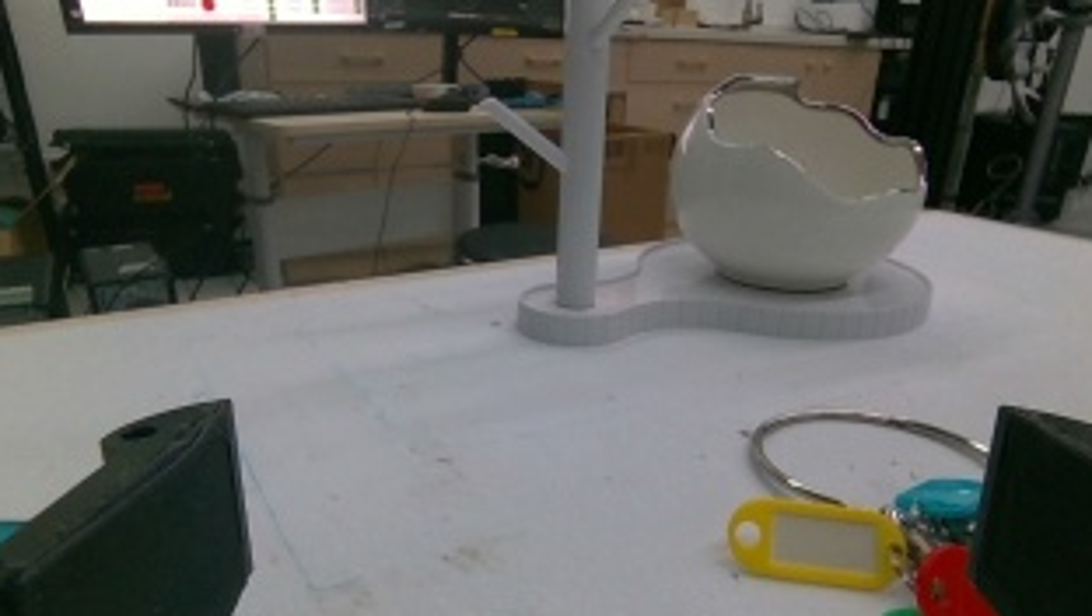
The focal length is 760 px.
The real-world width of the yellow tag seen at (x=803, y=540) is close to 2.2 cm.
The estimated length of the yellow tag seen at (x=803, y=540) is 4.8 cm.
